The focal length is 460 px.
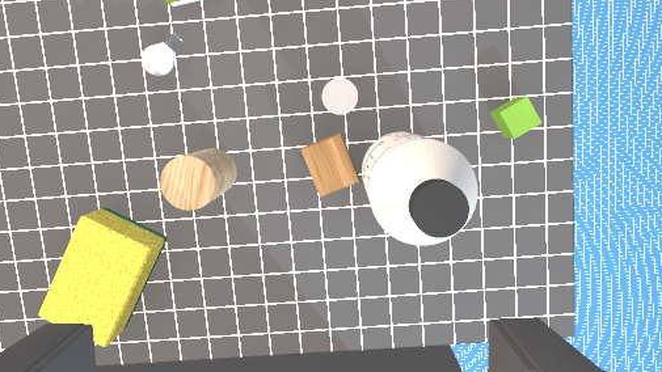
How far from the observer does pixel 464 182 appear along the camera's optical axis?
27.1 cm

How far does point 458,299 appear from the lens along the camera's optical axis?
42.2 centimetres

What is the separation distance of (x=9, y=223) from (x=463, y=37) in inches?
17.34

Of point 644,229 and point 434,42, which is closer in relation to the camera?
point 434,42

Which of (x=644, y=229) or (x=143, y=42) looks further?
(x=644, y=229)

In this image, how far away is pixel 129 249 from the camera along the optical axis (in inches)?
14.98

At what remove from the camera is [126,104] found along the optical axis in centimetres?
40.0

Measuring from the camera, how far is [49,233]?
16.56 inches

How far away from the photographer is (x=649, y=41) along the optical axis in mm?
1242

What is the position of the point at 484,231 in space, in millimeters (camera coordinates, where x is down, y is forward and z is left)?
(40, 411, -138)

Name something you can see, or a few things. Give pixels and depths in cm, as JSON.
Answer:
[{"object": "bulb", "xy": [161, 55], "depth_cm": 37.0}, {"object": "block", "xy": [331, 164], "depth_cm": 37.3}, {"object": "sponge", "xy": [102, 274], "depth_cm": 38.5}, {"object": "bottle", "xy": [430, 198], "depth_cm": 24.0}, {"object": "cylinder", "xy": [197, 178], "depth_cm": 33.8}]

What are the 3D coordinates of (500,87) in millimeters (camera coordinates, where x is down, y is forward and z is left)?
(-85, 390, -146)

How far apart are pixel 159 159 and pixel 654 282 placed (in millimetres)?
1489

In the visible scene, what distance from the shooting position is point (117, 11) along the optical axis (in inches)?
15.24

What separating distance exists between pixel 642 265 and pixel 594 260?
0.467 feet

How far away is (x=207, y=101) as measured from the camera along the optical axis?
0.40m

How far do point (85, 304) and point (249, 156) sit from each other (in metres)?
0.19
